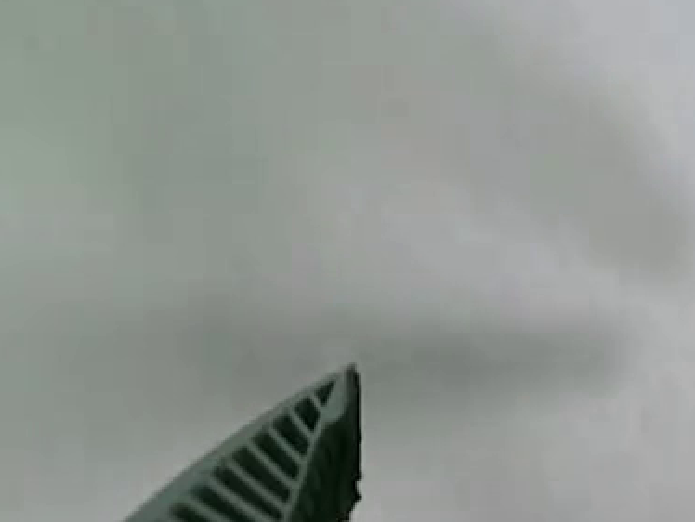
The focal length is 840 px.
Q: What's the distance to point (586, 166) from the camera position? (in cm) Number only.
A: 12.7
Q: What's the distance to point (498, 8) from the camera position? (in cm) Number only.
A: 12.0
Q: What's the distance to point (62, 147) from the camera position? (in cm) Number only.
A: 13.5
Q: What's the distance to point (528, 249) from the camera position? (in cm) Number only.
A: 13.3
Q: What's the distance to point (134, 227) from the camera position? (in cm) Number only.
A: 13.9
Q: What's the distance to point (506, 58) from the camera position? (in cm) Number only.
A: 12.2
